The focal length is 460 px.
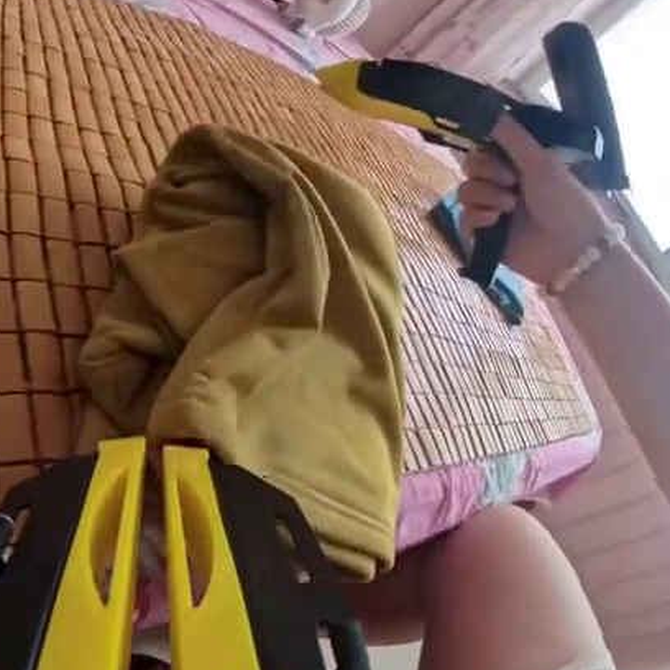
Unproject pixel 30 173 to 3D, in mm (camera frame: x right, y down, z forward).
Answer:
(-250, -158, 342)

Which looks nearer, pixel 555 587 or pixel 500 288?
pixel 555 587

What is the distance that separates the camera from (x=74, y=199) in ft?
1.192

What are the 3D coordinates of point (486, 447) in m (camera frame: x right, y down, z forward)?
(0.234, 0.155, 0.692)

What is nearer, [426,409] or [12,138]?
[12,138]

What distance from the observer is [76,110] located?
449mm

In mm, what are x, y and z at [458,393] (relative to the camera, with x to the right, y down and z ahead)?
(186, 79, 699)

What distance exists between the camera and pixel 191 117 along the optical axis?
1.998 ft

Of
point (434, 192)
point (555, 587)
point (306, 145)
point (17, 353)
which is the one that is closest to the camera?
point (17, 353)

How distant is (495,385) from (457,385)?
170 millimetres

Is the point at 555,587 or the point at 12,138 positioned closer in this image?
the point at 12,138

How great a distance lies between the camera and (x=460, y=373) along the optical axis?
29.11 inches

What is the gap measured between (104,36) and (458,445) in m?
0.792

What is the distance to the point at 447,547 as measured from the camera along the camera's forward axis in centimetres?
60.0

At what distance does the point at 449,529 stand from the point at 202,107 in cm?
69.3

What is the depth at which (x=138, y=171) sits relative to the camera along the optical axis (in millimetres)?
451

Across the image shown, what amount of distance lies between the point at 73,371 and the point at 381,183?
2.774 ft

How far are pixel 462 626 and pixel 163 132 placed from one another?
2.254 ft

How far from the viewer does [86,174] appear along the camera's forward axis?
391mm

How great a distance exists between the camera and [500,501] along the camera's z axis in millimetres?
724

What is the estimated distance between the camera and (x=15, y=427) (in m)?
0.225

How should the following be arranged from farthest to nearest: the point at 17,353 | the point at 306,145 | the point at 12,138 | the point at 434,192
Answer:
1. the point at 434,192
2. the point at 306,145
3. the point at 12,138
4. the point at 17,353

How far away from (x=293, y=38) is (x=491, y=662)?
1.582 m
